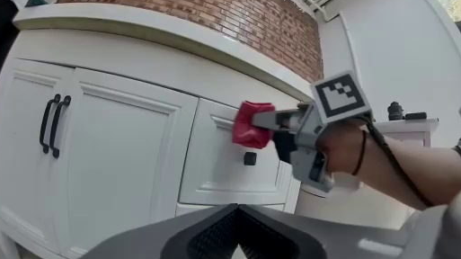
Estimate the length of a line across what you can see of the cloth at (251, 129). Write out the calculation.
Actual span ≈ 8.8 cm
Edges: (250, 147), (255, 102)
Apparent span = √((255 − 250)² + (147 − 102)²) = 45 px
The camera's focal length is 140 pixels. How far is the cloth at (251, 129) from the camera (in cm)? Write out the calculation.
Depth = focal length × actual span / apparent span = 140 × 8.8 / 45 = 27.4 cm
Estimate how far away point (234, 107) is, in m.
0.306
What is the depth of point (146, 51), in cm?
22.9
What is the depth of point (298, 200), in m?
0.718
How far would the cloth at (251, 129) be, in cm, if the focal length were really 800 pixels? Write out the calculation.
Depth = focal length × actual span / apparent span = 800 × 8.8 / 45 = 156.4 cm
